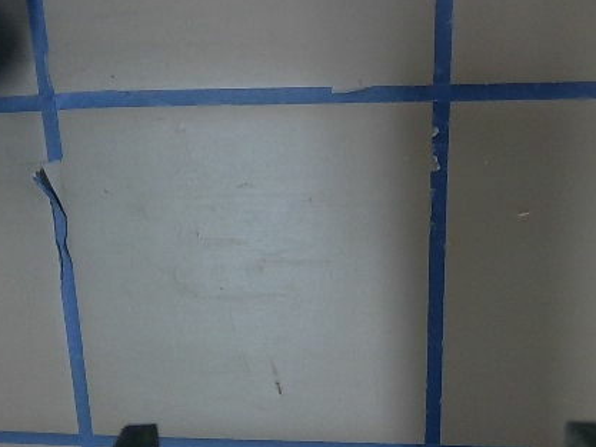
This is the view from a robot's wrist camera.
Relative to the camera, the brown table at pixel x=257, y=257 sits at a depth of 42.4 centimeters.
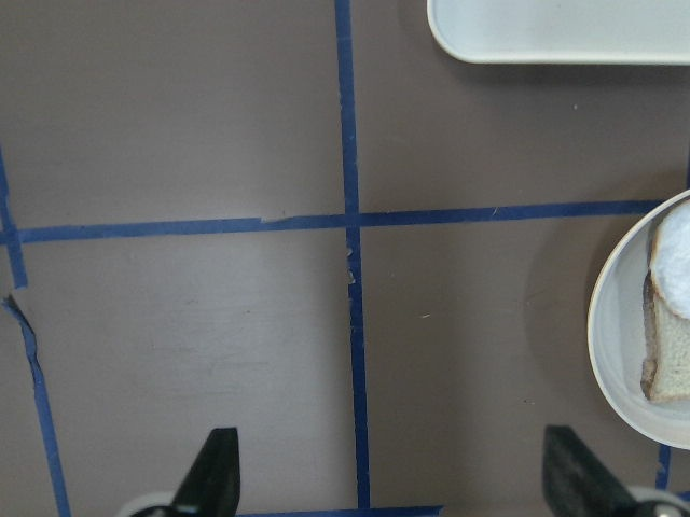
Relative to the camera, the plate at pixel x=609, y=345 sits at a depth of 36.6 centimeters.
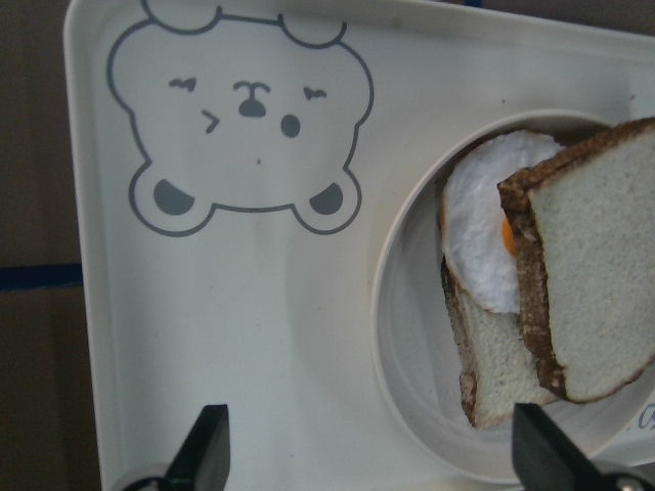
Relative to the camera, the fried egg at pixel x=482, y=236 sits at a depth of 22.4 centimeters.
